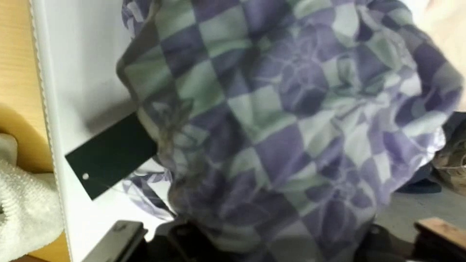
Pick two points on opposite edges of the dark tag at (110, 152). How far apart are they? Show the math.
True size ≈ 3.1 cm
Endpoints: (98, 134), (126, 175)
Size in the image = √((126 - 98)² + (175 - 134)²) = 50 px
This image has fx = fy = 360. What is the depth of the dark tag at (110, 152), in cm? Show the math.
Depth = focal length · true size / size in the image = 360 · 3.1 / 50 = 22.3 cm
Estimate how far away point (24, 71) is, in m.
0.357
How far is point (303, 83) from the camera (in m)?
0.110
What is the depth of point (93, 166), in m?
0.221
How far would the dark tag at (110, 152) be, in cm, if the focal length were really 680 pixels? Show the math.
Depth = focal length · true size / size in the image = 680 · 3.1 / 50 = 42.2 cm
